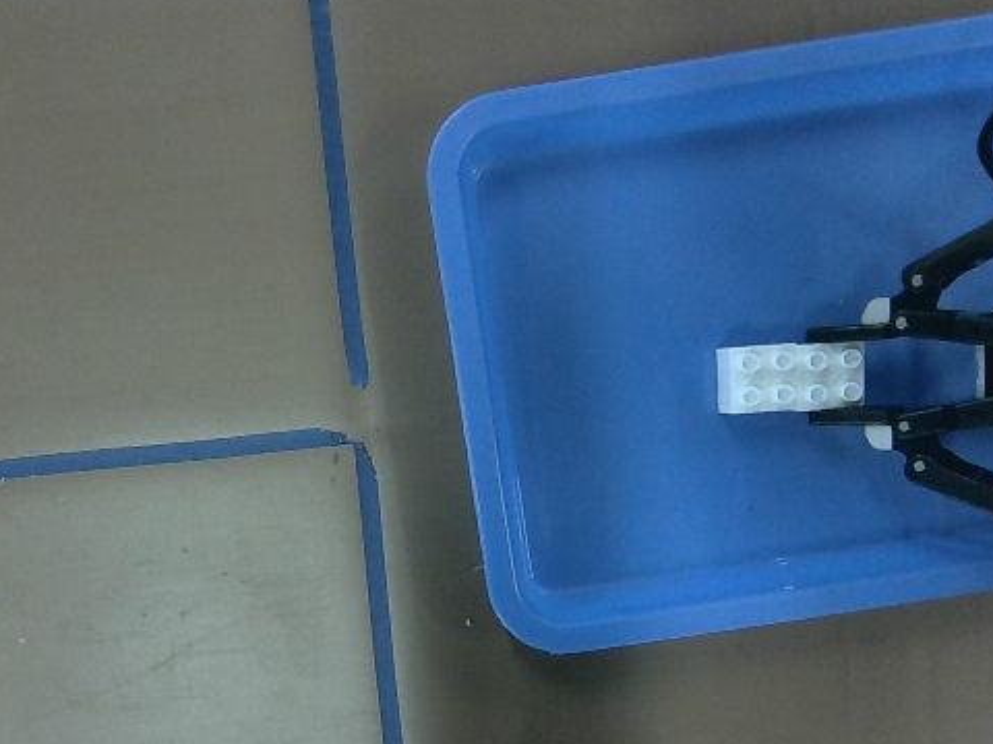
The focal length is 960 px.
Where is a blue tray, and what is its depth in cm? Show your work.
Pixel: (640, 222)
Edge pixels: (726, 57), (810, 617)
Span in pixels = √((810 − 726)² + (617 − 57)²) = 566 px
Physical span ≈ 26.4 cm
Depth = focal length × physical span / span in pixels = 960 × 26.4 / 566 = 44.8 cm
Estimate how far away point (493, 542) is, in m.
0.46
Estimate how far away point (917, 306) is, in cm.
43.2
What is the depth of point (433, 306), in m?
0.48
